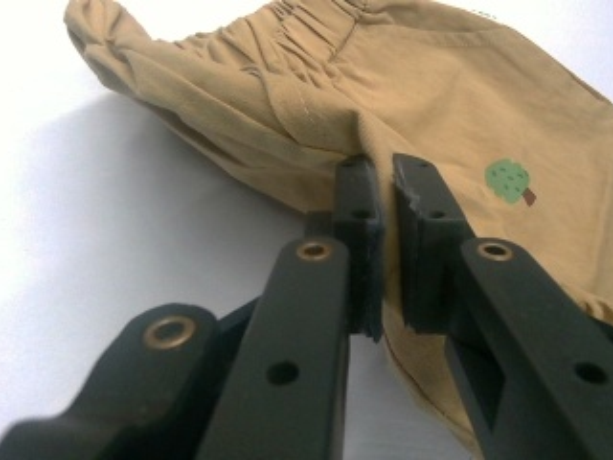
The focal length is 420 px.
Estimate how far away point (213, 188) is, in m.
0.184
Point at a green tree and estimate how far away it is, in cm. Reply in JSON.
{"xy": [506, 179], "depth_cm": 22.8}
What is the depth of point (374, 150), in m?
0.122
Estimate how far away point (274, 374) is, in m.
0.055
